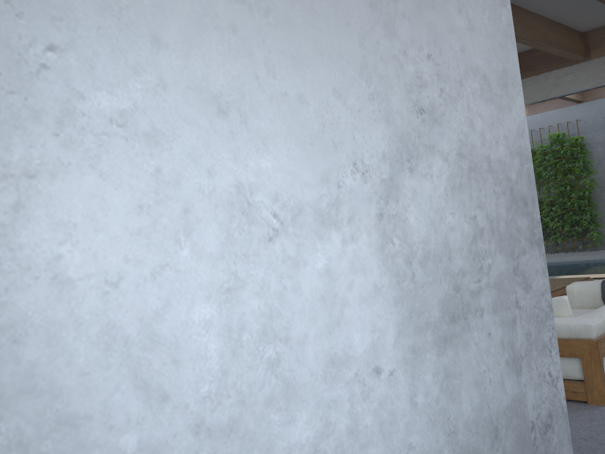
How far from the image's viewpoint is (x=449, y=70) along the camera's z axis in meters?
1.60

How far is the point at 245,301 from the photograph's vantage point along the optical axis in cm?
110

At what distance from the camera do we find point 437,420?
4.69ft

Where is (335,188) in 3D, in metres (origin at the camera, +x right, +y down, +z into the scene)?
(0.06, -0.08, 1.28)

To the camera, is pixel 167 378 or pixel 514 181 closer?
pixel 167 378

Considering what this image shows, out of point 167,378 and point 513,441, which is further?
point 513,441

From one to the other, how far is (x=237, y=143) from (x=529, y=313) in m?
1.03

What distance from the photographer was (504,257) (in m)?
1.69

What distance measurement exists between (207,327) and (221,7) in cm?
55

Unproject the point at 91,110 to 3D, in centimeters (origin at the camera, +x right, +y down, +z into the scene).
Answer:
(-31, -17, 94)

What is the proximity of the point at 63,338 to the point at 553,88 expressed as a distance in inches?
389

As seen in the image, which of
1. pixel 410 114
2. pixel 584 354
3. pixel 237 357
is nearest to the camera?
pixel 237 357

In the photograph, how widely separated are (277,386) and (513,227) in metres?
0.90

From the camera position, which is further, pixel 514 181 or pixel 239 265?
pixel 514 181

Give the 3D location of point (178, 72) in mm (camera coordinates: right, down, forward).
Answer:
(-201, -251, 1051)

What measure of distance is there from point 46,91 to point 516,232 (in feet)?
4.19

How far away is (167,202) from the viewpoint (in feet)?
3.32

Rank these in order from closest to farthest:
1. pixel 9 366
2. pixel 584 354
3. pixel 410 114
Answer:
pixel 9 366 < pixel 410 114 < pixel 584 354

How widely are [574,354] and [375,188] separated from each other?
3.37 m

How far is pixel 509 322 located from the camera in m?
1.68

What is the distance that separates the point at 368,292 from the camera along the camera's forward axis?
131 centimetres

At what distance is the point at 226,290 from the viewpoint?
107 centimetres

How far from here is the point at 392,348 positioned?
53.1 inches
